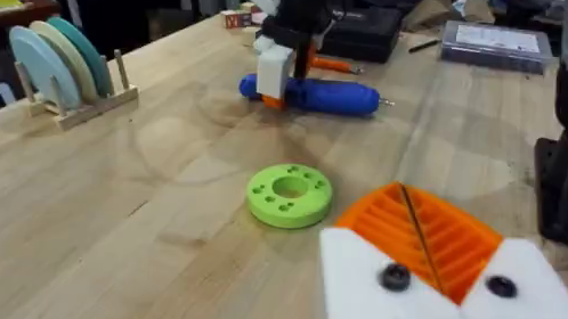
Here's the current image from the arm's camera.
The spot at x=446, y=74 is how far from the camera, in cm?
74 cm.
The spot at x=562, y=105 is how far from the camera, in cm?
39 cm.
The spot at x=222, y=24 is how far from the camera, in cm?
95 cm.
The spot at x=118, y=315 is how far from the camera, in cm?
33 cm.
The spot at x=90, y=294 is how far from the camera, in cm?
34 cm.
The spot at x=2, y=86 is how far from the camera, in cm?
139 cm.
